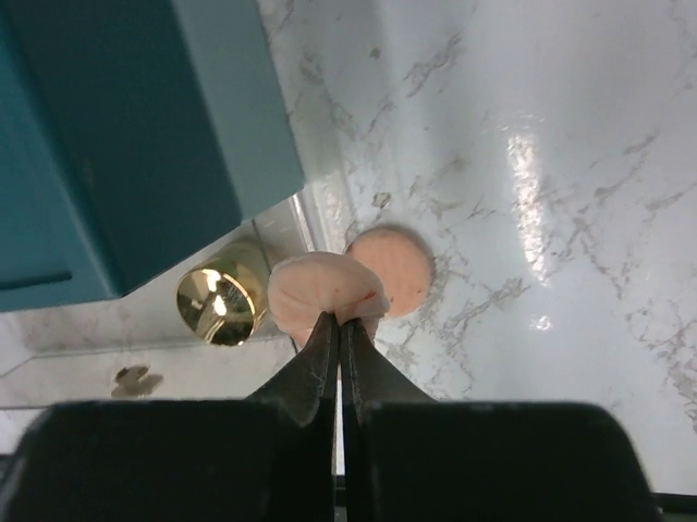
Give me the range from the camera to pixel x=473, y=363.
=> Depth: 28.8cm.
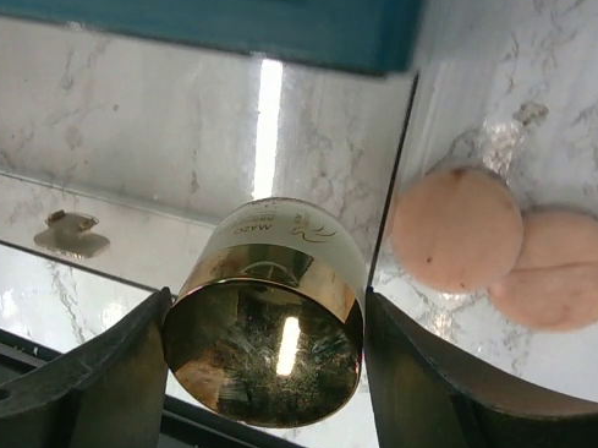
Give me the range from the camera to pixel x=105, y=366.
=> Depth: 8.7cm.
